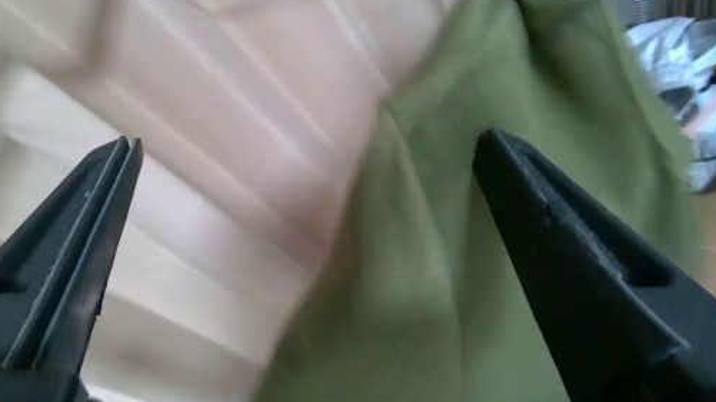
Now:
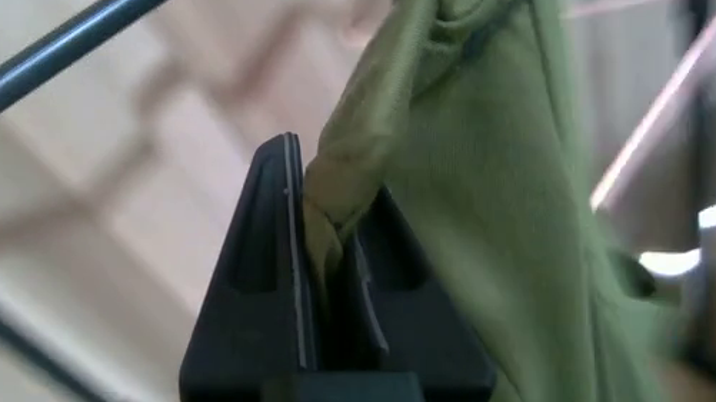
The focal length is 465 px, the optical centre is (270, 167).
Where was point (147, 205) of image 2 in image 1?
[29, 203]
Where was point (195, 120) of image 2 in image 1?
[43, 103]
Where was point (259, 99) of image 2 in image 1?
[105, 65]
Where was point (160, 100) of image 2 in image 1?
out of view
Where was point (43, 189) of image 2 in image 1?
out of view
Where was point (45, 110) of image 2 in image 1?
out of view
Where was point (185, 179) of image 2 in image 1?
[55, 165]
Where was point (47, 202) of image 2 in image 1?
out of view
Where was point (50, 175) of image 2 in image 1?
out of view
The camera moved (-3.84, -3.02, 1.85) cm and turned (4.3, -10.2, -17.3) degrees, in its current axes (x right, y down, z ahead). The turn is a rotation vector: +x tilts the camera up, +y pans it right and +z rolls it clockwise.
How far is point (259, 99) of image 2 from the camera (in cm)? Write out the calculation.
In image 1: (105, 65)
Lens distortion: small
With the camera's turn undone = (105, 65) rotated by (-4.3, 10.2, 17.3) degrees = (224, 74)
Disparity in x = 224 - 259 = -35 px
Pixels from centre = 224 - 270 = -46 px
Depth = (focal length · move right - pixels from centre · move ahead) / disparity = (465 · (-3.84) - (-46) · 1.85) / (-35) = (-1785.6 - (-85.1)) / (-35) = -1700.5 / (-35) = 48.6 cm
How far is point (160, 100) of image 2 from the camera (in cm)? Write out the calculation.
In image 1: out of view, so can't triangulate
Depth by eye ≈ 43.2 cm
